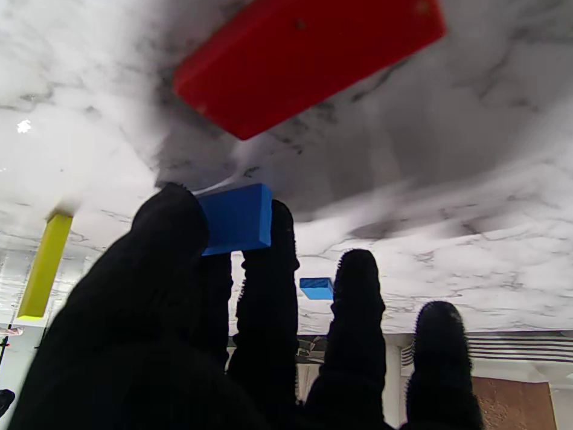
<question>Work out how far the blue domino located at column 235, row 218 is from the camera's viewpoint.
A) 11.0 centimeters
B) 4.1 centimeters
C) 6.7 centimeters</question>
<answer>A</answer>
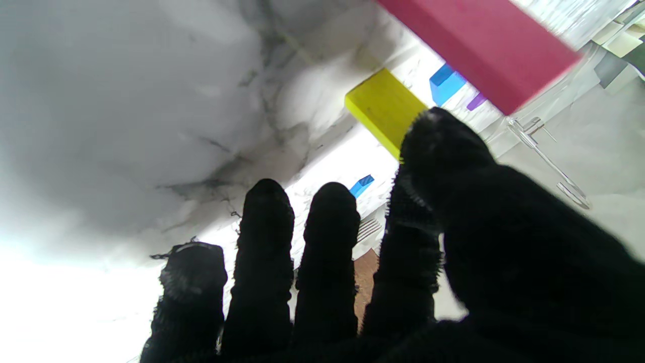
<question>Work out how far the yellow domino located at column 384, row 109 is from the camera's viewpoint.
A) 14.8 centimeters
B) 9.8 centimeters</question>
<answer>B</answer>
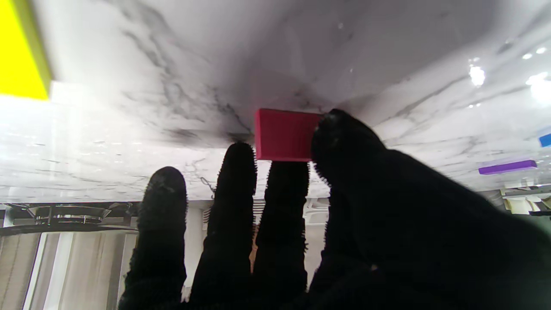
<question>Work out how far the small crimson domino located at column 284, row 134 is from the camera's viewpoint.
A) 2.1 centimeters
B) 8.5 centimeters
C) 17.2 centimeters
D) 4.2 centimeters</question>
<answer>B</answer>
